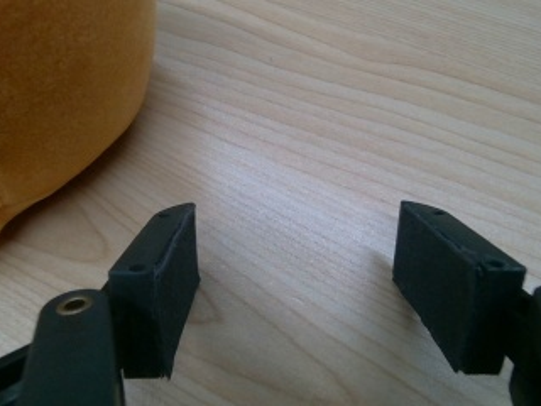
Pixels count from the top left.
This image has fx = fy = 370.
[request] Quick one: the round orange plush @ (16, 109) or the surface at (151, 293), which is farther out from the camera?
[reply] The round orange plush @ (16, 109)
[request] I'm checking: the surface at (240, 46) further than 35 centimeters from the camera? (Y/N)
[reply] N
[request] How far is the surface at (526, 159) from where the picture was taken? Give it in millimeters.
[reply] Around 132 millimeters
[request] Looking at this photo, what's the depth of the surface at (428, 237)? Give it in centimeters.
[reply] Around 7.7 centimeters
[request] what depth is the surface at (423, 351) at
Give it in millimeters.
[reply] Around 99 millimeters
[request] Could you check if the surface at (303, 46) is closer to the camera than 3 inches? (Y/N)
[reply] N
